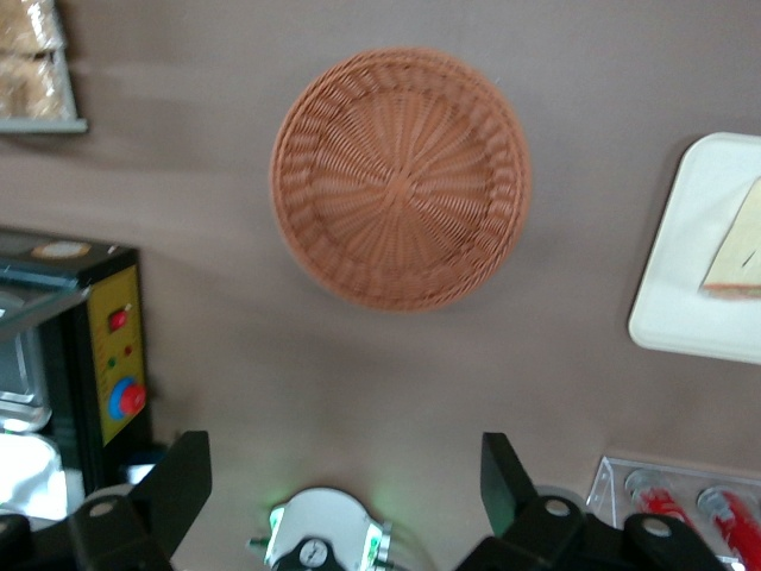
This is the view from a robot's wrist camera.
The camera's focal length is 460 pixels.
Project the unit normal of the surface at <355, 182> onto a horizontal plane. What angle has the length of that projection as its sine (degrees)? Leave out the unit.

0

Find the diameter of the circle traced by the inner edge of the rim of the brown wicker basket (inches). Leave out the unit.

10.7

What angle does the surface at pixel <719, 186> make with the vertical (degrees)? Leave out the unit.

90

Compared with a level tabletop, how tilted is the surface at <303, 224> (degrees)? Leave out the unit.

59

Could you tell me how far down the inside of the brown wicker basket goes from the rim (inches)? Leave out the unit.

1.9

